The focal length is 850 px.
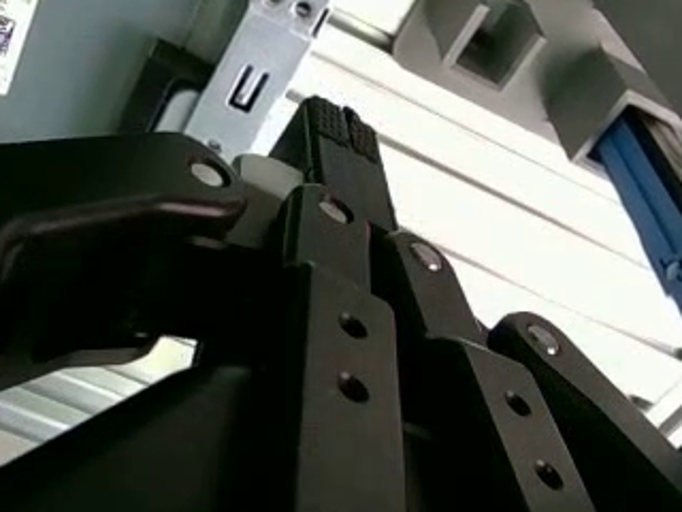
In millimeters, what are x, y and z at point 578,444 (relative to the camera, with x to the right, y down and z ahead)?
(30, 24, 112)

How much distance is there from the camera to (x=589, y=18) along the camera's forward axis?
355 millimetres

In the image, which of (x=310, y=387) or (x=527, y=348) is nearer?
(x=310, y=387)

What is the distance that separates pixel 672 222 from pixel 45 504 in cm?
26.4

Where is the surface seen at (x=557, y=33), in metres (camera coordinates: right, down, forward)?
(0.091, -0.094, 0.358)

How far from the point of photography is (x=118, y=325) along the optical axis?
4.19 inches

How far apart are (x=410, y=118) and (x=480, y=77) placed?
0.207 feet

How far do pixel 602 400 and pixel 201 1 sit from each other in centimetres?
13.0

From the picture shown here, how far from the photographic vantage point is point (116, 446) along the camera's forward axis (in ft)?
0.24

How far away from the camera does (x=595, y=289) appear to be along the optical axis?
0.45 meters

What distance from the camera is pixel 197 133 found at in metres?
0.20

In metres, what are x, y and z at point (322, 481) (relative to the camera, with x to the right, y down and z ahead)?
(-0.002, 0.019, 0.071)

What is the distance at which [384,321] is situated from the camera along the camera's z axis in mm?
101

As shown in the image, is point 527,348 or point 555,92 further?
point 555,92

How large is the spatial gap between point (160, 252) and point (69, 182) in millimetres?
15

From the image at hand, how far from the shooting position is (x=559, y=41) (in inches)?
14.21

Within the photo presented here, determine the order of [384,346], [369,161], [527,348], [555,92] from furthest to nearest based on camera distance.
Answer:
[555,92]
[369,161]
[527,348]
[384,346]

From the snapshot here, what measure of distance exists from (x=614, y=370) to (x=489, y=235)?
0.12m

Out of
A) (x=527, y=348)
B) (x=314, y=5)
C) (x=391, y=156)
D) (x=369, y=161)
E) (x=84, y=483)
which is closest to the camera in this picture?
(x=84, y=483)

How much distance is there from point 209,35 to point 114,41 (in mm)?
24

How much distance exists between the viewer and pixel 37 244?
8.9 cm

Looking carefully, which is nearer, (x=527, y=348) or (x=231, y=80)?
(x=527, y=348)

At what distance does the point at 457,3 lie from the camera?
33.4 centimetres
